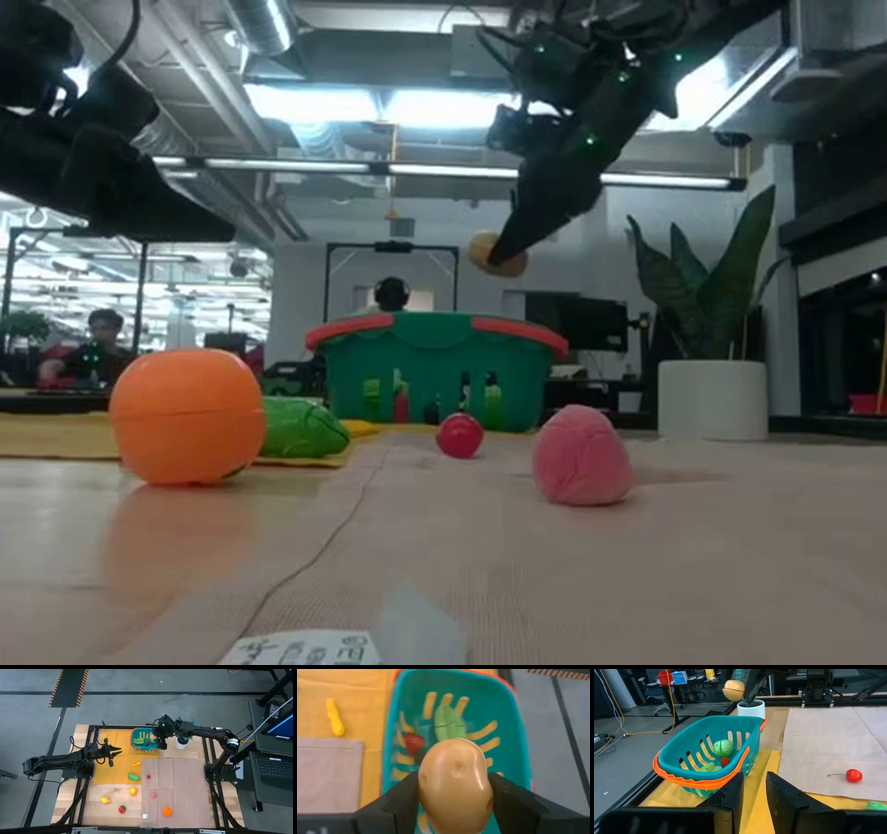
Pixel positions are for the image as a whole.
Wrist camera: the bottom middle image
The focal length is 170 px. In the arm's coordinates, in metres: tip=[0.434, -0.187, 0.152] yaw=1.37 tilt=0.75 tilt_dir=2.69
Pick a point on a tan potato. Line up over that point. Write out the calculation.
Tan potato: at (456, 785)
Going straight down, the gripper lands at: (450, 781)
Gap right in the picture: about -0.004 m
Gap up in the picture: about -0.006 m
Picture right, in the arm's axes = (cos(yaw), sin(yaw)) = (cos(1.37), sin(1.37)) = (0.199, 0.980)
Picture up, in the arm's axes = (-sin(yaw), cos(yaw)) = (-0.980, 0.199)
Move = gap right * picture right + gap up * picture up = -0.004 * (0.199, 0.980) + (-0.006) * (-0.980, 0.199) = (0.005, -0.005) m
New position = tip + move = (0.434, -0.187) + (0.005, -0.005) = (0.439, -0.192) m
Distance to move = sqrt(0.005^2 + (-0.005)^2) = 0.007 m
Lined up before moving (within 0.02 m)? 0.007 < 0.02, so yes
